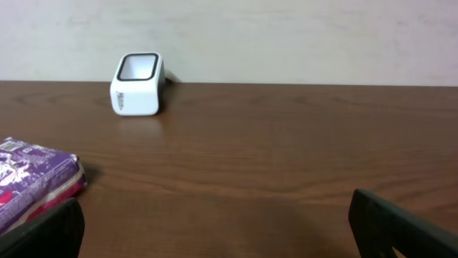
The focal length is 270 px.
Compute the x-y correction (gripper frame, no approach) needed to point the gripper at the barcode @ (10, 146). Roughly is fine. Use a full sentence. In the gripper frame, pointing the fingers straight at the barcode @ (10, 146) calls for a shift of 26 centimeters to the left and 10 centimeters down.
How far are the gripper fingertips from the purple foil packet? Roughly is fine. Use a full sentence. Measured at the fingertips, my distance to the purple foil packet is 27 centimeters.
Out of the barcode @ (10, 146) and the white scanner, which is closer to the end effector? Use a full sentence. Of the barcode @ (10, 146) and the white scanner, the one with less distance to the fingertips is the barcode.
